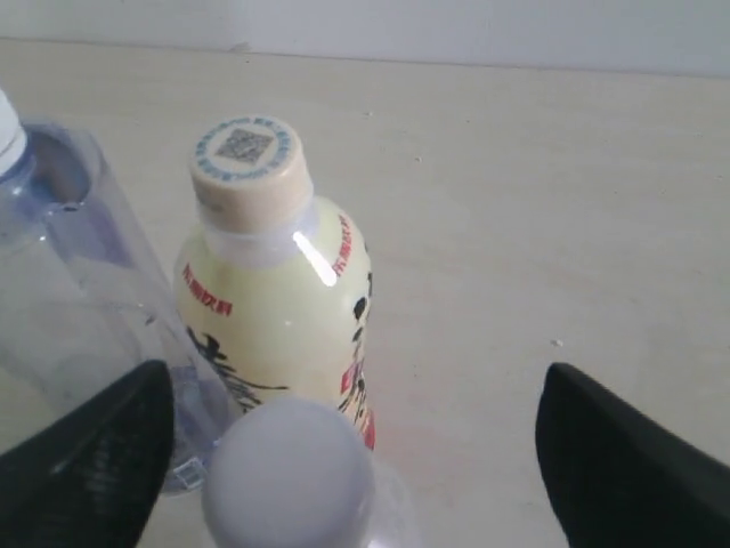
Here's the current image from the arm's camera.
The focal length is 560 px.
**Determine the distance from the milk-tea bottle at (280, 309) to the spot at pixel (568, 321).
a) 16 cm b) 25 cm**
b

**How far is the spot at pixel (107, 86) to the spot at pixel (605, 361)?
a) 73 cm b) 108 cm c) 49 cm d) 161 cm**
c

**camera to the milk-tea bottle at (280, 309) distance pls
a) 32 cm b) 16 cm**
b

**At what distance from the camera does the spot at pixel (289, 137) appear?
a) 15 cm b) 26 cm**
a

